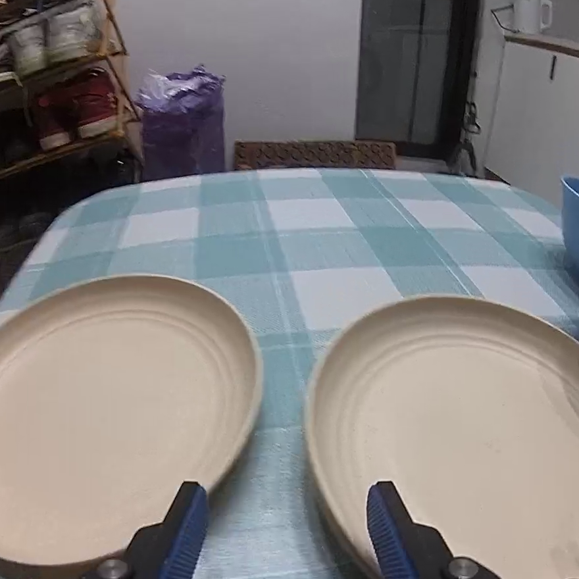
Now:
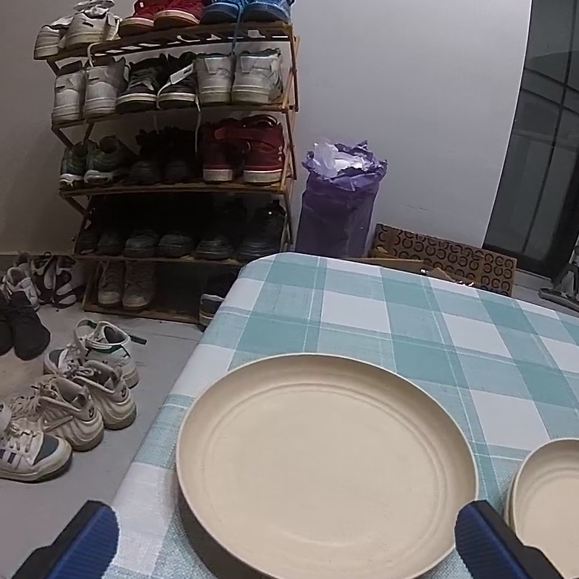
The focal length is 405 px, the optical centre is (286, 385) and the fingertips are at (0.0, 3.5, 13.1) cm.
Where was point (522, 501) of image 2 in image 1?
[350, 391]
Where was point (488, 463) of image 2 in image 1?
[308, 354]
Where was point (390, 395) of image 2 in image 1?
[172, 303]
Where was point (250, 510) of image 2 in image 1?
[4, 484]
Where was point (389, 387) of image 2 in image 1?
[170, 295]
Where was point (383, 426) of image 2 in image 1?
[163, 342]
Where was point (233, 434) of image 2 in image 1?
out of view
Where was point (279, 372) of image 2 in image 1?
[46, 317]
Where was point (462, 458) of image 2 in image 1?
[248, 355]
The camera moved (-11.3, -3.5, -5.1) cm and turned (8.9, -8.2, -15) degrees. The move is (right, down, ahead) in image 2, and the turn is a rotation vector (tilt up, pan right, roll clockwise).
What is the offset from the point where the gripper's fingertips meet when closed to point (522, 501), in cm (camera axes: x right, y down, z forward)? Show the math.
Same point in image 1: (350, 391)
Lens distortion: too large to triangulate
Depth by eye ≈ 24.1 cm
Right of the camera ≈ 16.5 cm
Down from the camera ≈ 8.2 cm
Offset = (right, down, depth) - fingertips = (16.5, 8.2, 24.1) - (0.0, 3.5, 13.1) = (16.5, 4.7, 11.0) cm
Between the fingers? no
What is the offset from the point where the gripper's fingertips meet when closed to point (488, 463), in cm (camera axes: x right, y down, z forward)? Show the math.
Same point in image 1: (308, 354)
Lens distortion: too large to triangulate
Depth by eye ≈ 29.0 cm
Right of the camera ≈ 16.1 cm
Down from the camera ≈ 6.2 cm
Offset = (right, down, depth) - fingertips = (16.1, 6.2, 29.0) - (0.0, 3.5, 13.1) = (16.1, 2.7, 15.9) cm
Between the fingers? no
